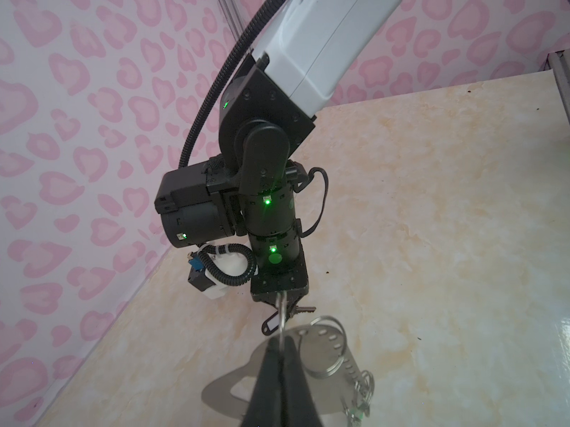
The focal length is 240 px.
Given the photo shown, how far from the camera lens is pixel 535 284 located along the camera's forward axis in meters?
0.281

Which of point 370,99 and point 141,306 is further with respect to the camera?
point 370,99

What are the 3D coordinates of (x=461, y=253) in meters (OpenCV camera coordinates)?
(0.239, 0.051, 0.331)

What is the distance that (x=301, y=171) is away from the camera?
228 millimetres

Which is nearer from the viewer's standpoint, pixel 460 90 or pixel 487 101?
pixel 487 101

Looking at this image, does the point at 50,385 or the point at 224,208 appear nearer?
the point at 224,208

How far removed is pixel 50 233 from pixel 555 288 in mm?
748

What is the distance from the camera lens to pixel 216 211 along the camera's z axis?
0.725 ft

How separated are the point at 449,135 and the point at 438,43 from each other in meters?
0.275

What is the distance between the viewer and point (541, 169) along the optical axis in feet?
1.207

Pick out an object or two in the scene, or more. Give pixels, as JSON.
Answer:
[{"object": "keyring", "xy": [330, 372]}]

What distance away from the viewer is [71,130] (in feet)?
1.453

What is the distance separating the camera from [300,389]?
6.8 cm

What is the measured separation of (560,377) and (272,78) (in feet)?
1.161

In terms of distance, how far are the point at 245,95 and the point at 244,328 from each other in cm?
32.7

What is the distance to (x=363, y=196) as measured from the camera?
0.463 m

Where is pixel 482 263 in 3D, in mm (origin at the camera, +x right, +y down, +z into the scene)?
(253, 60, 315)

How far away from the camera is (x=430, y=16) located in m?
0.572
